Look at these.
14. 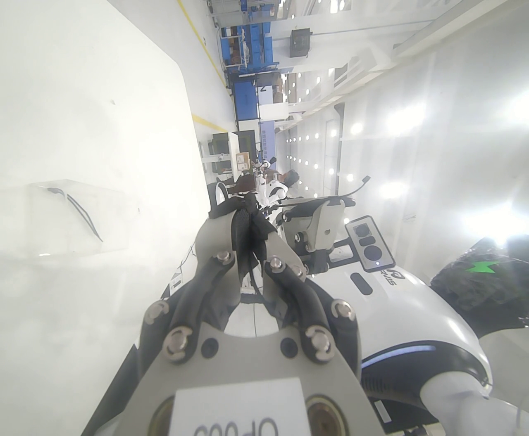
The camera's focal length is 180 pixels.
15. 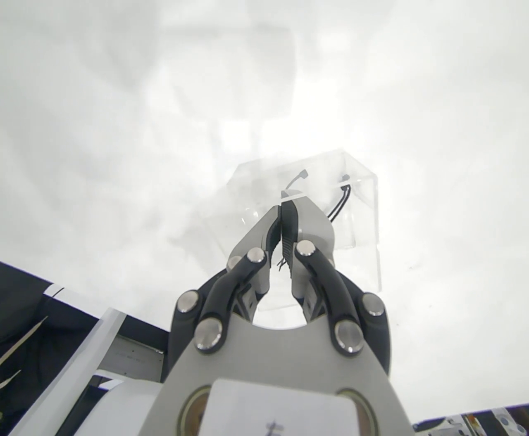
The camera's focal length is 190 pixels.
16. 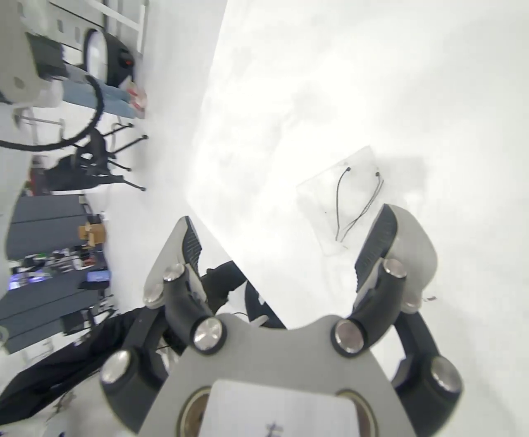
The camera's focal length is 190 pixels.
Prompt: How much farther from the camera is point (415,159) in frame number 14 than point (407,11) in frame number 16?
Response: 3.35 m

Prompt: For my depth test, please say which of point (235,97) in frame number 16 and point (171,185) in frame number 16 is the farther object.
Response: point (171,185) in frame number 16

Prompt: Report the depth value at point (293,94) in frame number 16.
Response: 0.26 m

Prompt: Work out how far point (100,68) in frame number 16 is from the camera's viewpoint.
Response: 1.77 m

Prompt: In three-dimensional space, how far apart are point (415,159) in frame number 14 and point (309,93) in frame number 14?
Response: 3.92 m

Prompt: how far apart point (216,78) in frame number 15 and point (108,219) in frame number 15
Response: 0.14 m

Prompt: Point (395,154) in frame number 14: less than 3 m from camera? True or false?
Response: false

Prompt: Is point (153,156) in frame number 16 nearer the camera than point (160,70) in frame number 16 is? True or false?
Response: false

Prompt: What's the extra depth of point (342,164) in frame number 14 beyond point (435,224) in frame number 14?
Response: 2.20 m

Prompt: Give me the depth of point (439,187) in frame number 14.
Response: 3.21 m

